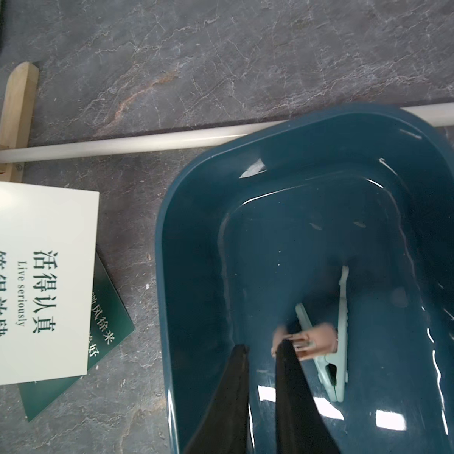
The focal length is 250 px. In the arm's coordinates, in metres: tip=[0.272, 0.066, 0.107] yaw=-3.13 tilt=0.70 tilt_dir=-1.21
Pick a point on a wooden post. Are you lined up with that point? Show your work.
Wooden post: at (16, 115)
Going straight down, the gripper lands at: (302, 322)
Error right in the image ≈ -0.325 m
Error up in the image ≈ 0.198 m
Image right, in the arm's axes = (cos(yaw), sin(yaw)) = (cos(-3.13), sin(-3.13)) = (-1.000, -0.012)
Image up, in the arm's axes = (-sin(yaw), cos(yaw)) = (0.012, -1.000)
Move = error right × image right + error up × image up = -0.325 × (-1.000, -0.012) + 0.198 × (0.012, -1.000) = (0.327, -0.194) m
Target = tip + move = (0.272, 0.066) + (0.327, -0.194) = (0.599, -0.128) m
Length of the move = √(0.327² + (-0.194)²) = 0.380 m
Lined up (within 0.02 m)? 0.380 ≥ 0.02, so no
